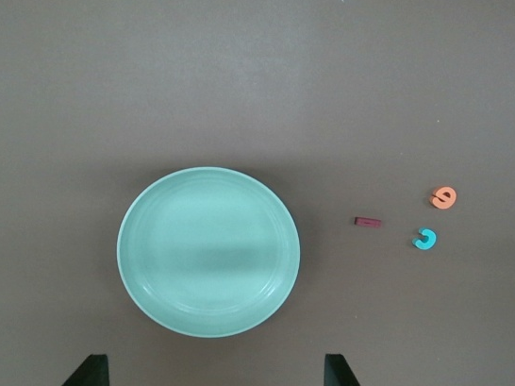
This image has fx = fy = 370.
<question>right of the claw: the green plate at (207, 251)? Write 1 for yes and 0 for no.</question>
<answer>0</answer>
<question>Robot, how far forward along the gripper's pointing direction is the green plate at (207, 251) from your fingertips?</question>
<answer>25.2 centimeters</answer>
